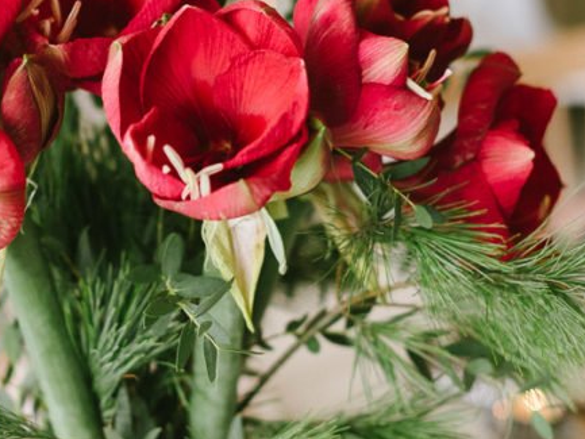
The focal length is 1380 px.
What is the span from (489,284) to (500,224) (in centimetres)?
3

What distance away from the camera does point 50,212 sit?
2.30ft

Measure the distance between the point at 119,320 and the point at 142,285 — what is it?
0.03m

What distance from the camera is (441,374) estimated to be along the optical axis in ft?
2.42

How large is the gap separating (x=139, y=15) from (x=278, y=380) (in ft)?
2.30

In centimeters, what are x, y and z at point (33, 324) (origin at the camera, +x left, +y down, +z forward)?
(13, 5, 67)

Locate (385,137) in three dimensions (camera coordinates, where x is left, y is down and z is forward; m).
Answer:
(-0.04, -0.03, 0.58)

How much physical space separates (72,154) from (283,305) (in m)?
0.16

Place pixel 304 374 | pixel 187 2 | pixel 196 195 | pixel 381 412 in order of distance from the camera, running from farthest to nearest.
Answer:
pixel 304 374 → pixel 381 412 → pixel 187 2 → pixel 196 195

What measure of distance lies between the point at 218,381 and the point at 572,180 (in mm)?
1628

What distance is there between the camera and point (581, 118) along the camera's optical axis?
3028mm

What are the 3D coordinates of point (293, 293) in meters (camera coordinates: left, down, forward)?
(0.00, 0.04, 0.78)

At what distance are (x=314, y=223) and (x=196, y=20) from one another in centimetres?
18

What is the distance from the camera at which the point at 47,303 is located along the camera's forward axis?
0.67 meters

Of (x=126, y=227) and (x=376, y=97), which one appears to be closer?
(x=376, y=97)

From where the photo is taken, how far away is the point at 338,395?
124 cm

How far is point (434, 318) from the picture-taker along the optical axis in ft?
2.23

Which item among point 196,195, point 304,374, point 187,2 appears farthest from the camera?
point 304,374

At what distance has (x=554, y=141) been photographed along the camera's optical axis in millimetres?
2545

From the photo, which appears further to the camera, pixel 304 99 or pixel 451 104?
pixel 451 104

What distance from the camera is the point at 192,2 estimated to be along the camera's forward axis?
63 cm

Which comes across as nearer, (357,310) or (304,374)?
(357,310)

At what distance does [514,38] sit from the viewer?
3489 mm
